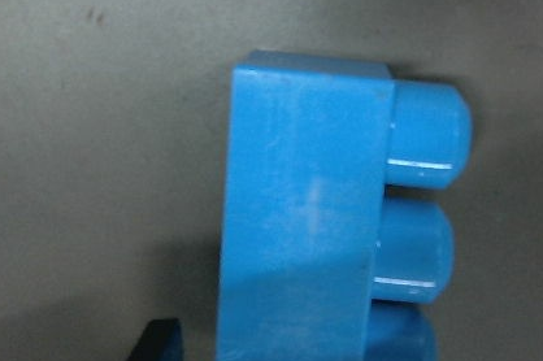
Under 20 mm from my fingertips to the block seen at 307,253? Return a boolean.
False
